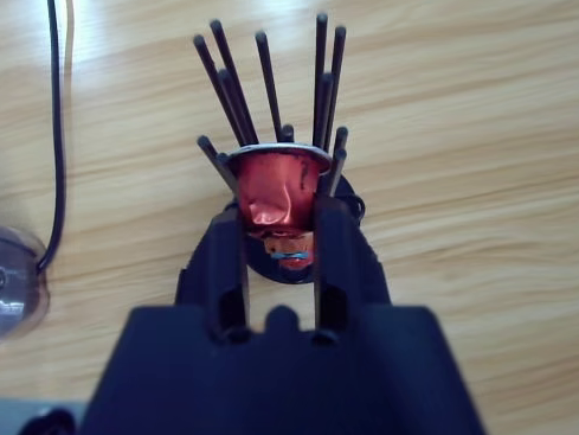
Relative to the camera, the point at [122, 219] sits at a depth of 30.6 centimeters.
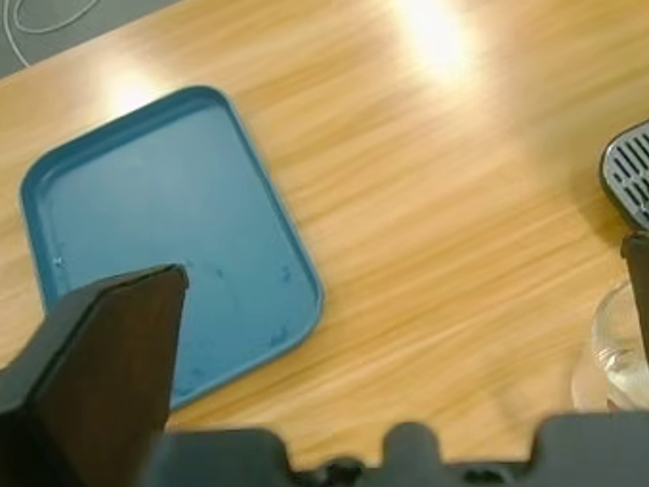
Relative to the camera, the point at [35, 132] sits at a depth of 50.3 centimeters.
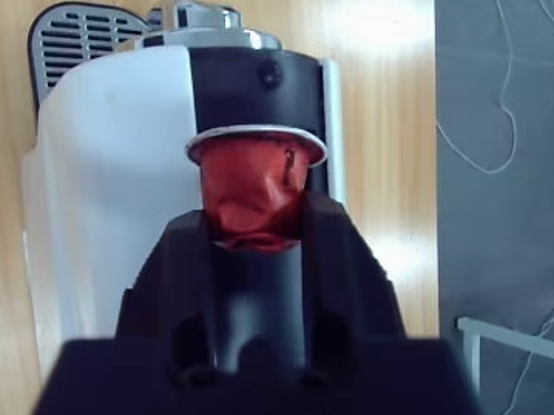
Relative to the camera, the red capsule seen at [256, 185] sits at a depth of 11.2 centimeters.
